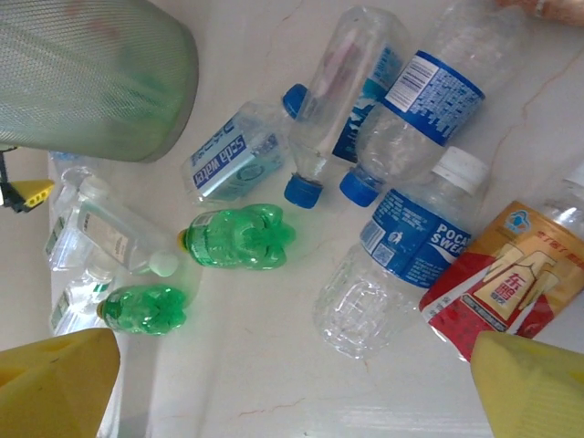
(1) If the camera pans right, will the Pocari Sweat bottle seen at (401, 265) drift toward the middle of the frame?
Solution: Yes.
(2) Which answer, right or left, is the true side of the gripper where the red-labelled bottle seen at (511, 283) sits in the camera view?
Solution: Right.
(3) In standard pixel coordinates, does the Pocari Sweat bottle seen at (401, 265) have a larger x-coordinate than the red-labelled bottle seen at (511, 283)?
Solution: No.
